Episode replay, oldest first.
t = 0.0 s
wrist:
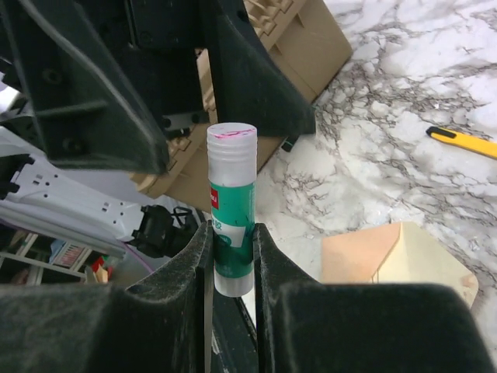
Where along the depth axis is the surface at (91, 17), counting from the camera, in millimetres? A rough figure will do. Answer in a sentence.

I'd estimate 153 millimeters.

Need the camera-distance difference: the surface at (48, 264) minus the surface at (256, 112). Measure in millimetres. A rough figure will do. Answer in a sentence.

Depth difference is 2218 millimeters.

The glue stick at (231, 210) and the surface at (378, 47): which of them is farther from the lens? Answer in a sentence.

My answer is the surface at (378, 47).

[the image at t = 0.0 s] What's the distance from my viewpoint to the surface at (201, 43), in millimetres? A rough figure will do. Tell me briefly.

Somewhere near 179 millimeters.

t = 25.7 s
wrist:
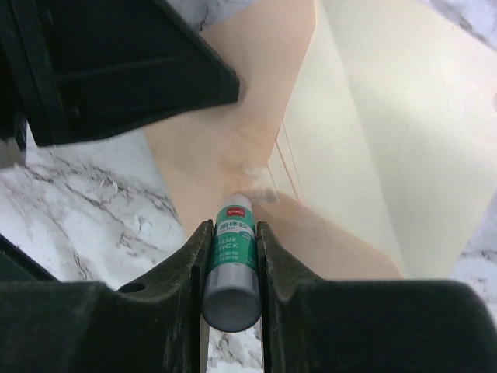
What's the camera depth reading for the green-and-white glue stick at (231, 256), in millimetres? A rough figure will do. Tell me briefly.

Roughly 107 millimeters.

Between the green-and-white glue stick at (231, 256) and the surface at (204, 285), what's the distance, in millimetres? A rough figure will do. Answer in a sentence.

It comes to 13 millimeters.

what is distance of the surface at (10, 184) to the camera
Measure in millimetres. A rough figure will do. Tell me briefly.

Somewhere near 215 millimeters.

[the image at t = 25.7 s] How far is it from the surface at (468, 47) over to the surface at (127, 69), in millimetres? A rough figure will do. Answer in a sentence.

My estimate is 138 millimeters.

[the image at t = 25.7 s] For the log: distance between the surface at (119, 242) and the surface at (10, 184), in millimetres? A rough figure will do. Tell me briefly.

Roughly 94 millimeters in a straight line.

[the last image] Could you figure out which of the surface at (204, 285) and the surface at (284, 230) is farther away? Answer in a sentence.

I'd go with the surface at (284, 230).

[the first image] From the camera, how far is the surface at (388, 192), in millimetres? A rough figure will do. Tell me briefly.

Around 395 millimeters.

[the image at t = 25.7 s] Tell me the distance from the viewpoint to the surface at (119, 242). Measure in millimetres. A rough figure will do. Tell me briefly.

Roughly 202 millimeters.

